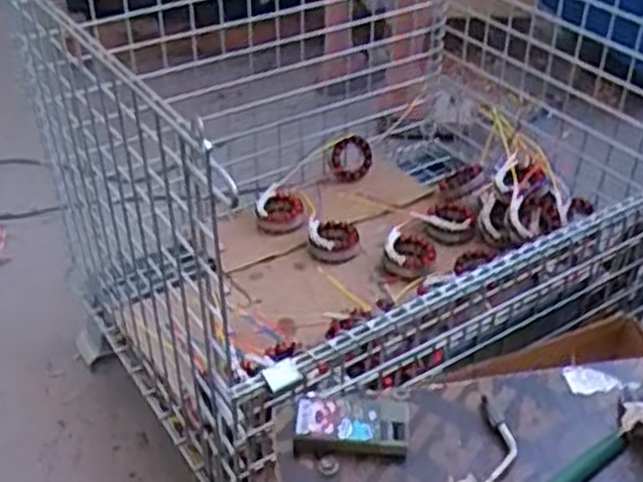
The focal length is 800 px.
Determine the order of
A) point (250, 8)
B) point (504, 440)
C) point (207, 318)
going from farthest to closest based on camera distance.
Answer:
point (250, 8), point (207, 318), point (504, 440)

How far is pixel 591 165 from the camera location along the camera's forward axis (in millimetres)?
1275

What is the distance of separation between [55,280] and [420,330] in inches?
29.56

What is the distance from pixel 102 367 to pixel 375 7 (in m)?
0.773

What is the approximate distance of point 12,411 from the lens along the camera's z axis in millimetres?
1240

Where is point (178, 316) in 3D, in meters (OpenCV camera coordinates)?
(-0.165, 0.088, 0.924)

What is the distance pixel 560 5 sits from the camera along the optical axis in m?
1.222

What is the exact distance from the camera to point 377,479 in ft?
1.493

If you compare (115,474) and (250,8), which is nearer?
(115,474)

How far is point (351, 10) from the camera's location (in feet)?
4.557

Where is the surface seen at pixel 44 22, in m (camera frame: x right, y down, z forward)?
(-0.366, -0.289, 1.059)

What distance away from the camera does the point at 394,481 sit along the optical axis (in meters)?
0.453

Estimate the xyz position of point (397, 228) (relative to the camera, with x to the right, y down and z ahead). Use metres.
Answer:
(0.127, -0.021, 1.336)

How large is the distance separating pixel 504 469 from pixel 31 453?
0.899 metres

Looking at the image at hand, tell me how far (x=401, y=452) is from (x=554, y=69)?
993mm

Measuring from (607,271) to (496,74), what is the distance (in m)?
0.505

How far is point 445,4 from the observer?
1.464 metres

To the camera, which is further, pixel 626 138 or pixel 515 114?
pixel 515 114

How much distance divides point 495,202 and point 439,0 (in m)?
0.404

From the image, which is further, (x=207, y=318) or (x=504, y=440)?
(x=207, y=318)

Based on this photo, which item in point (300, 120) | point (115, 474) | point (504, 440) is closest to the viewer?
point (504, 440)

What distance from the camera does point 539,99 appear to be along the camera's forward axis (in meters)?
1.355

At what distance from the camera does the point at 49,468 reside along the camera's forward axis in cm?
114.4
